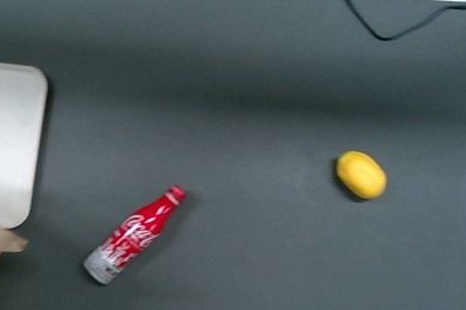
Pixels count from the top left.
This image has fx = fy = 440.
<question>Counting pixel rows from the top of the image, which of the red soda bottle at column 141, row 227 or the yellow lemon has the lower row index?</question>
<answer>The yellow lemon.</answer>
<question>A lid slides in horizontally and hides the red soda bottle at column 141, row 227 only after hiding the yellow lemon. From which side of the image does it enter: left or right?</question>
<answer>Right.</answer>
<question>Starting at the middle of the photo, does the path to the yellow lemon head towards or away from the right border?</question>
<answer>Towards.</answer>
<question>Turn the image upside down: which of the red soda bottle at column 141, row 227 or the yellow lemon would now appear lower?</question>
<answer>The yellow lemon.</answer>
